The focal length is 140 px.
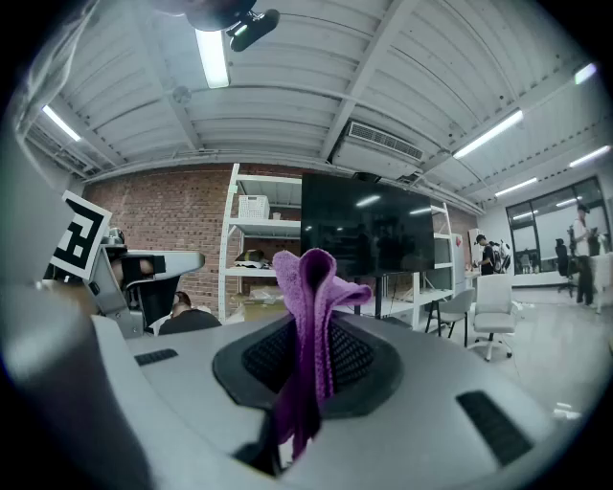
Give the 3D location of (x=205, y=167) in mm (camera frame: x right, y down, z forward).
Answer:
(-1546, -1105, 1739)

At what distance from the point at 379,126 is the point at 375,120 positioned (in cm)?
13.3

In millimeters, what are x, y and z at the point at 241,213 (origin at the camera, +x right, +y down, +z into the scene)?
(-570, -239, 1140)

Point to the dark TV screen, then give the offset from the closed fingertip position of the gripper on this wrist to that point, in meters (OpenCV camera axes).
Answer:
(368,232), offset (0.410, -0.124, 0.849)

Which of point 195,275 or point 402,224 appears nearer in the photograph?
point 402,224

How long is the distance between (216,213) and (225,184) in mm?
444

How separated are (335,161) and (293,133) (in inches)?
28.45

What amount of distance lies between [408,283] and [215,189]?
3.216 meters

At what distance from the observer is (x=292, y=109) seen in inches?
54.19

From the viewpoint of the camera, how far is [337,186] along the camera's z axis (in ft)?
3.083

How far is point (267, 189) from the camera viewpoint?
1.421 metres

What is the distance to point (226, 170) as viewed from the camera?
5.896ft

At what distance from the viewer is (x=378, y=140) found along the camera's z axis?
1.490 meters

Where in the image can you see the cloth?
[308,325]

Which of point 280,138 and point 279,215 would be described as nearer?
point 279,215

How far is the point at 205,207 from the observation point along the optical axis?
5.478 ft

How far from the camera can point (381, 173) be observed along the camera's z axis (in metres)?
2.084

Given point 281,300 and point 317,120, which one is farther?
point 317,120

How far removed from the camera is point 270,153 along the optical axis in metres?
1.846
